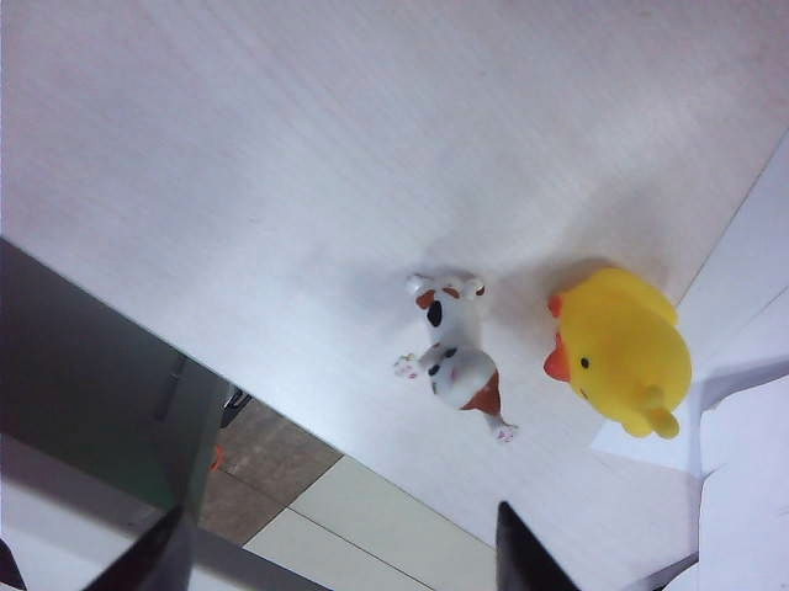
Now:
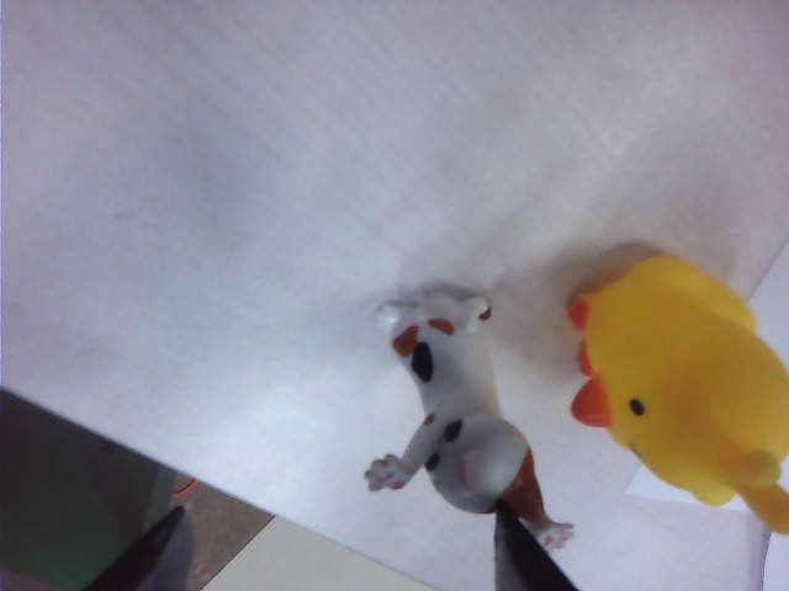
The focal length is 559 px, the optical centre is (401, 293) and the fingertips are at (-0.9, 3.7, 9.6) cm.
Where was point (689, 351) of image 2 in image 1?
[621, 327]
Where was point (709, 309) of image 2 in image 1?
[640, 302]
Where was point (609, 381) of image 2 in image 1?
[569, 347]
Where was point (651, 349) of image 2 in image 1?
[598, 326]
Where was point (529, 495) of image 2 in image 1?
[493, 400]
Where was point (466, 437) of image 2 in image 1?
[457, 356]
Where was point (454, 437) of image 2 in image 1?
[450, 356]
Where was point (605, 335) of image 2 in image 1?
[570, 317]
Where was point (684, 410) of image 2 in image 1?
[613, 363]
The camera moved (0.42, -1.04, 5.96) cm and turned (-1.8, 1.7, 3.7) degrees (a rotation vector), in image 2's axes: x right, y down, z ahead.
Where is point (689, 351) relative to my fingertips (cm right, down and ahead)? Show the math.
Match in image 1: (621, 327)
Lens distortion: small
Without the rotation = (621, 327) rotated by (1.8, -1.7, -3.7) degrees = (603, 296)
Disparity in x = 603 − 689 = -86 px
Pixels from centre = 603 − 401 = 202 px
Depth = (focal length × move right − pixels from centre × move ahead) / disparity = (559 × 0.42 − 202 × 5.96) / (-86) = (234.78 − 1203.92) / (-86) = -969.14 / (-86) = 11.3 cm
Right of the camera = (x − centre x) × depth / focal length = (689 − 401) × 11.3 / 559 = 5.8 cm
Down from the camera = (y − centre y) × depth / focal length = (351 − 293) × 11.3 / 559 = 1.2 cm
From the fingertips = (right, down, depth) − fingertips = (5.8, 1.2, 11.3) − (-0.9, 3.7, 9.6) = (6.7, -2.5, 1.7) cm
If I closed now, would that point be between the fingertips? no
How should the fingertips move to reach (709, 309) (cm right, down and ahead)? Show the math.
Match in image 1: (640, 302)
Lens distortion: small
Without the rotation = (640, 302) rotated by (1.8, -1.7, -3.7) degrees = (620, 270)
Disparity in x = 620 − 709 = -89 px
Pixels from centre = 620 − 401 = 219 px
Depth = (focal length × move right − pixels from centre × move ahead) / disparity = (559 × 0.42 − 219 × 5.96) / (-89) = (234.78 − 1305.24) / (-89) = -1070.46 / (-89) = 12.0 cm
Right of the camera = (x − centre x) × depth / focal length = (709 − 401) × 12.0 / 559 = 6.6 cm
Down from the camera = (y − centre y) × depth / focal length = (309 − 293) × 12.0 / 559 = 0.3 cm
From the fingertips = (right, down, depth) − fingertips = (6.6, 0.3, 12.0) − (-0.9, 3.7, 9.6) = (7.5, -3.4, 2.4) cm
If I closed now, would that point be between the fingertips? no
